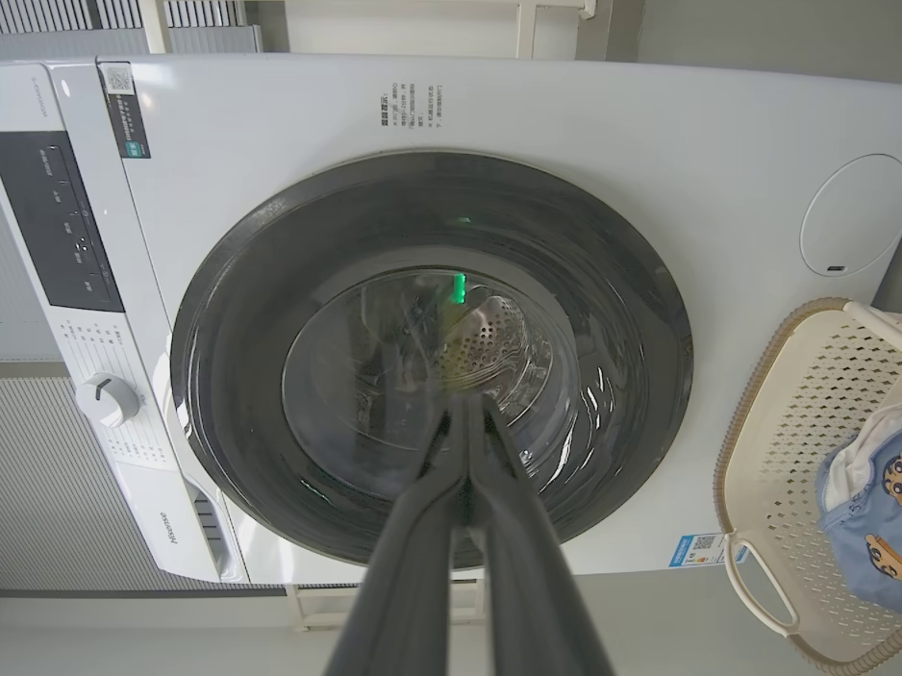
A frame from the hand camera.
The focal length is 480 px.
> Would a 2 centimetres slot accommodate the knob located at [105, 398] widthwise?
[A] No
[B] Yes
A
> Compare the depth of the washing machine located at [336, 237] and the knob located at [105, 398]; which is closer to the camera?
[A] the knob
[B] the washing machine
B
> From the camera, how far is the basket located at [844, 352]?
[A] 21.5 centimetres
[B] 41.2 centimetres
B
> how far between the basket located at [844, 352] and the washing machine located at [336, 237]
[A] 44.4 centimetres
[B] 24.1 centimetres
A
